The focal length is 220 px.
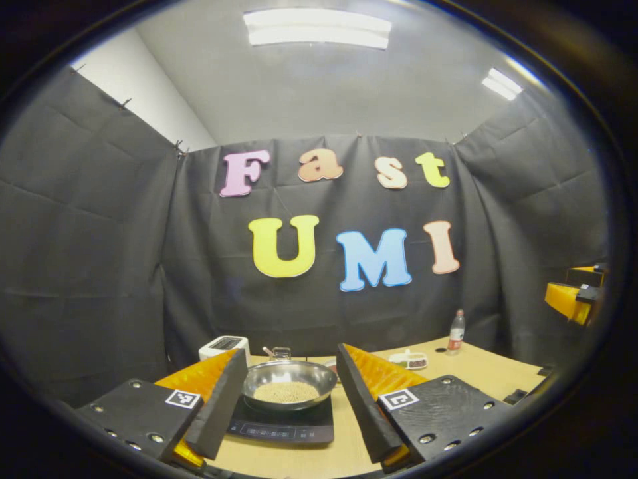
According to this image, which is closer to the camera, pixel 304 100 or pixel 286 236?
pixel 286 236

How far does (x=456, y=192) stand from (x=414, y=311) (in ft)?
2.809

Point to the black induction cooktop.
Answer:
(281,430)

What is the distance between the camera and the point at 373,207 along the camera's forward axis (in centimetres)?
110.1

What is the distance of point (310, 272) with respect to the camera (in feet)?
3.329

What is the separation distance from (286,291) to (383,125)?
8.304 ft

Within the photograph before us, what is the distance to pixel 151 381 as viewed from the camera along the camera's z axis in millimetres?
539

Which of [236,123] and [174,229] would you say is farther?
[236,123]

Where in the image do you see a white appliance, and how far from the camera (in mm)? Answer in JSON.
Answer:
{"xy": [224, 346], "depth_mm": 633}

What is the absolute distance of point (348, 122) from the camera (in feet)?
7.484

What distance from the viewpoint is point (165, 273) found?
934 mm

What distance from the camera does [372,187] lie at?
1.131 metres

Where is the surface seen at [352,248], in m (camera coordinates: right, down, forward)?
(0.168, 0.050, 1.047)

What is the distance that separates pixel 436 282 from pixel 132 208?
1.647 metres

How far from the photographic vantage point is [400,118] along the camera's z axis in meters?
2.118

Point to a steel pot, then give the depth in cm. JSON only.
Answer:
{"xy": [290, 386], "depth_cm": 52.1}

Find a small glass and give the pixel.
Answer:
[280, 354]

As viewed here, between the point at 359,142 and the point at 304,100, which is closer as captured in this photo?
the point at 359,142

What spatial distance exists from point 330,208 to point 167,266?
98.0 centimetres

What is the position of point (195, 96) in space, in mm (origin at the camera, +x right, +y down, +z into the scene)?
(-1349, -1928, 1615)

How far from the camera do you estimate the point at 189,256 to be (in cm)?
98.1
